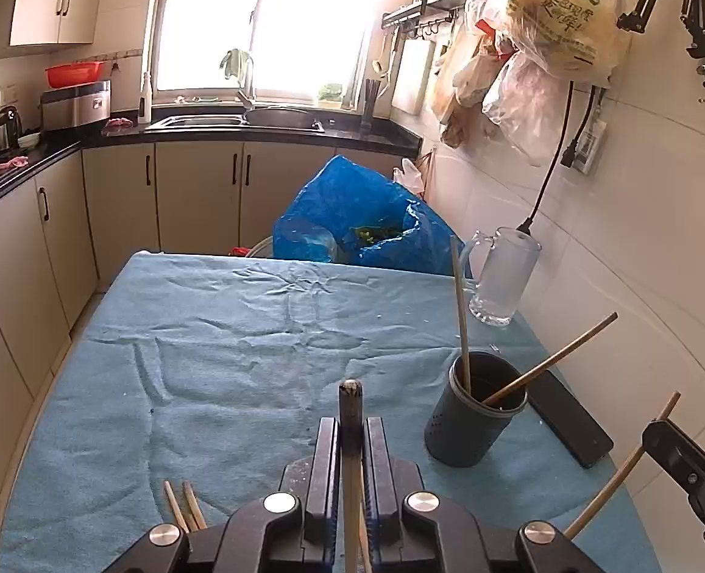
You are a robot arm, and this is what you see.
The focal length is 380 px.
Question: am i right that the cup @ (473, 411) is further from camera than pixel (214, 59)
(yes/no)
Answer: No.

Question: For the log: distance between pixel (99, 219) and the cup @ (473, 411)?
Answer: Between pixel (99, 219) and the cup @ (473, 411), the distance is 170.1 centimeters.

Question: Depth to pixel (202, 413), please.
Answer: The depth of pixel (202, 413) is 35.2 centimeters.

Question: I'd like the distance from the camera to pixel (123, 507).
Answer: Looking through the camera, pixel (123, 507) is about 24.1 centimeters away.

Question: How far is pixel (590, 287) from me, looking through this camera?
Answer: In camera coordinates, pixel (590, 287) has a depth of 60.2 centimeters.

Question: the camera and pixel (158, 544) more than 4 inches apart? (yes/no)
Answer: No.

